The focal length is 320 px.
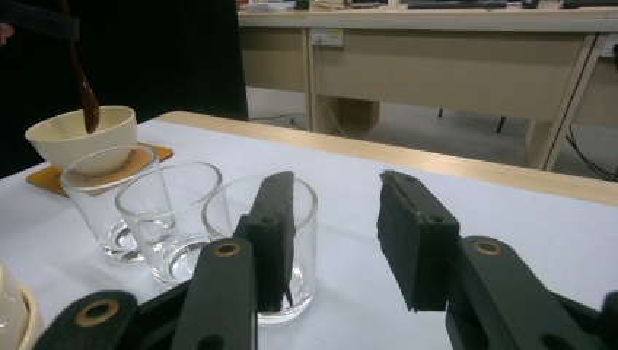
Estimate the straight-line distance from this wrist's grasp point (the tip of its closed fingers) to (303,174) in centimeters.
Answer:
28.8

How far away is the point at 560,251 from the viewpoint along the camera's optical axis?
0.267m

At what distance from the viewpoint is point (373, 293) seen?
24.1 centimetres

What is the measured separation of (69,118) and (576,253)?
0.603 meters

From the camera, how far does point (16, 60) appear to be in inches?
36.15

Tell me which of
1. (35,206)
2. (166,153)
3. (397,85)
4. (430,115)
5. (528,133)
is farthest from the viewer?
(430,115)

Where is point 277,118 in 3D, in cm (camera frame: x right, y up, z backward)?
(-24.1, 43.6, -243.9)

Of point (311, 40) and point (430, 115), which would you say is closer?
point (311, 40)

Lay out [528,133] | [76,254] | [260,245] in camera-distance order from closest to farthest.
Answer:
[260,245] < [76,254] < [528,133]

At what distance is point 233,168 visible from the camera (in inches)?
16.58

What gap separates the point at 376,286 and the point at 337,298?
1.29 inches

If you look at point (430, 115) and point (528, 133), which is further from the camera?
point (430, 115)

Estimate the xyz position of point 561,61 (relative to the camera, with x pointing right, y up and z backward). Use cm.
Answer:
(99.3, 44.7, -123.5)

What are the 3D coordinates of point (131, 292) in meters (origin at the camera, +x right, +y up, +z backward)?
(-0.142, -0.094, -0.253)

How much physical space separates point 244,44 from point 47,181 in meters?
1.677

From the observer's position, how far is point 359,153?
1.573ft

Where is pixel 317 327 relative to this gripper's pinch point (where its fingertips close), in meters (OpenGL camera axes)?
(-0.003, -0.099, -0.107)

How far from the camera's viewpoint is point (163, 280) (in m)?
0.241

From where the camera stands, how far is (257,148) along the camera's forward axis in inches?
18.55

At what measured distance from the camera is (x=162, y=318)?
62mm

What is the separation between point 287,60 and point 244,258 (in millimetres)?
1871

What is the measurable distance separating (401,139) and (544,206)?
176.1 centimetres

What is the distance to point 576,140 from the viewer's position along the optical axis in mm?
1844

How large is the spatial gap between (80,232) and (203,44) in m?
1.365

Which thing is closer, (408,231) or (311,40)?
(408,231)

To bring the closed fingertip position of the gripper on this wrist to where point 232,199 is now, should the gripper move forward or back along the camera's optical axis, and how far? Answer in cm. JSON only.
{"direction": "forward", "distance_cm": 11.7}

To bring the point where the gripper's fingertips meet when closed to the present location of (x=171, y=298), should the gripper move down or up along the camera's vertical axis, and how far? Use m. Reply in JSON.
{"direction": "down", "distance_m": 0.018}
